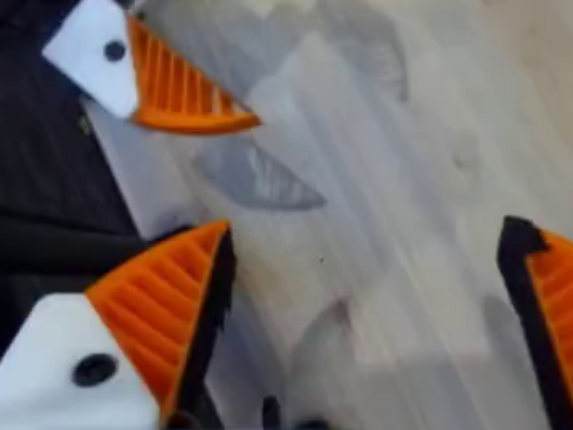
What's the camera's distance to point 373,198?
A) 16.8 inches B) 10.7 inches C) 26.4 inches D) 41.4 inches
A
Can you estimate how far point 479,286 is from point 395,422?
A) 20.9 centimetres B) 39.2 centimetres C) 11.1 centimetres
C
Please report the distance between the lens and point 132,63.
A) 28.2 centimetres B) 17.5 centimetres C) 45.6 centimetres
A
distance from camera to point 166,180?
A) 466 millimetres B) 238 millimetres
A
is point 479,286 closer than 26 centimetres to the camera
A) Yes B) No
B
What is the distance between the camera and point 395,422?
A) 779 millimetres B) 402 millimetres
B
